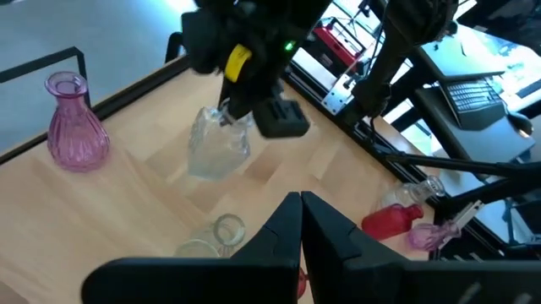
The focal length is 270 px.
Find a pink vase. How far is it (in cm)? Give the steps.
Location: (78, 140)
Endpoints: (48, 131), (93, 113)
Size in the image = sqrt((93 - 48)^2 + (131 - 113)^2) = 48 px
True size ≈ 5.9 cm
Distance from the camera = focal length * true size / size in the image = 270 * 5.9 / 48 = 33.2 cm
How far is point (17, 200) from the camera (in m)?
0.326
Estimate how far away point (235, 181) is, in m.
0.518
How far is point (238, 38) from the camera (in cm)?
23.5
